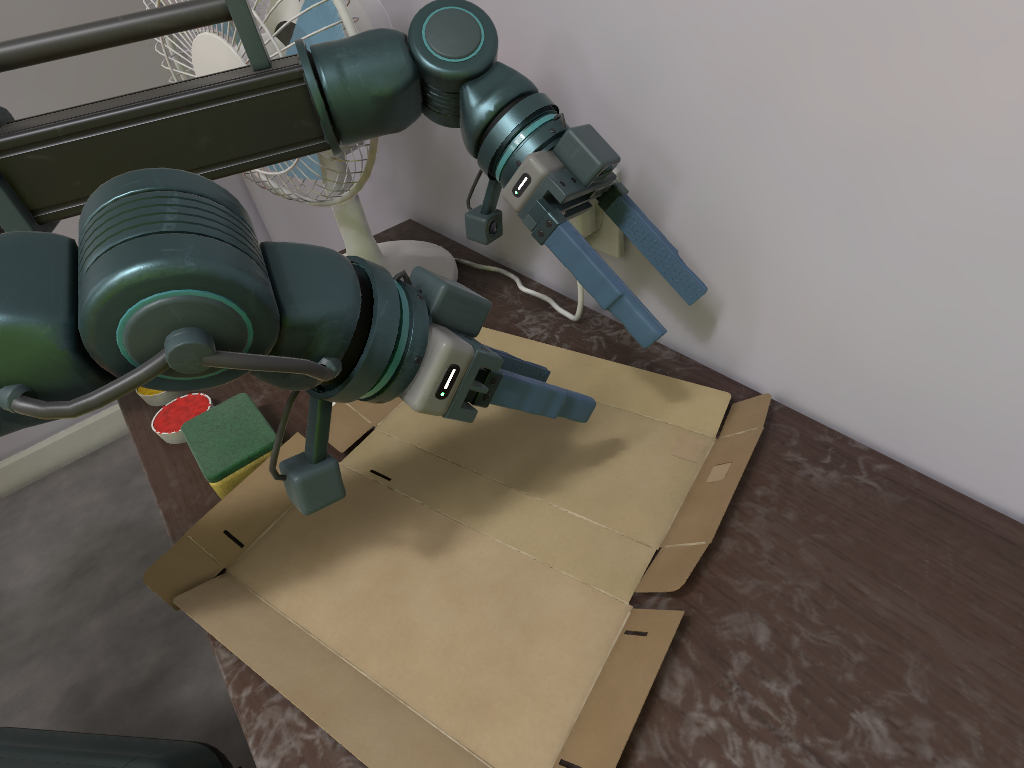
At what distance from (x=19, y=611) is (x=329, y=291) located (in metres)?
1.626

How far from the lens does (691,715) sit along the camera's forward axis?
0.322 metres

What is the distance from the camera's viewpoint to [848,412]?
0.442 m

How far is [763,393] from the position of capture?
0.502 m

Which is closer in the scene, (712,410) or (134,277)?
(134,277)

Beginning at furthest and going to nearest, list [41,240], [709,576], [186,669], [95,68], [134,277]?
1. [95,68]
2. [186,669]
3. [709,576]
4. [41,240]
5. [134,277]

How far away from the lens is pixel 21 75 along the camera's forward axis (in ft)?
4.294

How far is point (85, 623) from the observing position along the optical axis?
128.8cm

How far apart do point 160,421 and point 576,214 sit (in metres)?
0.448

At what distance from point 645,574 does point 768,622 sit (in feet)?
0.250

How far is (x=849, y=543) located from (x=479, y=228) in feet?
1.156

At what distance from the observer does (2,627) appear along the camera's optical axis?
1.314 metres

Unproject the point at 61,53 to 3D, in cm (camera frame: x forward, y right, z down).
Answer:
(35.7, -27.6, -20.3)

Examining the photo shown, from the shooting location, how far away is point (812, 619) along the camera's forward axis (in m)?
0.350

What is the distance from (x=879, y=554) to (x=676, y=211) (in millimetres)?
288

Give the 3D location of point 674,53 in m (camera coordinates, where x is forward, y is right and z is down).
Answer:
(0.404, 0.113, -0.229)

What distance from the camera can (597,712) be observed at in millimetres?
320

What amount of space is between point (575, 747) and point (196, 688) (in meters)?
1.121

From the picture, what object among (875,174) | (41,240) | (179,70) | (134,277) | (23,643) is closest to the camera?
(134,277)

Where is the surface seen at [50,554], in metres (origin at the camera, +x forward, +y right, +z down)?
(1.458, -1.155, 0.427)

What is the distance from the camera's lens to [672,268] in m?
0.448

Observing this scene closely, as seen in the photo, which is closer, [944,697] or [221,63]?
[944,697]

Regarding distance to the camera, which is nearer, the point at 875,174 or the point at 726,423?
the point at 875,174
